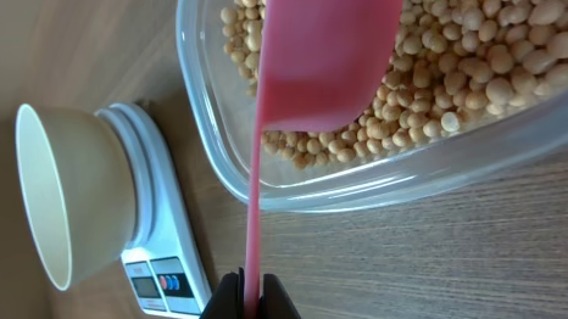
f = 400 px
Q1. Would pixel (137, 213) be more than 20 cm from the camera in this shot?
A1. Yep

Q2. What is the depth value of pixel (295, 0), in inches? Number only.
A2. 4.1

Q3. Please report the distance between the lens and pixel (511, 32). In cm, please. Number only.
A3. 11.9

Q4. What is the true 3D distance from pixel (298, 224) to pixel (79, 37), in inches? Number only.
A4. 16.3

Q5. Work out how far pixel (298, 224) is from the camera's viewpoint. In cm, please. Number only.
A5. 25.4

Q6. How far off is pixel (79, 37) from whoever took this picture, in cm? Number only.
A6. 49.0

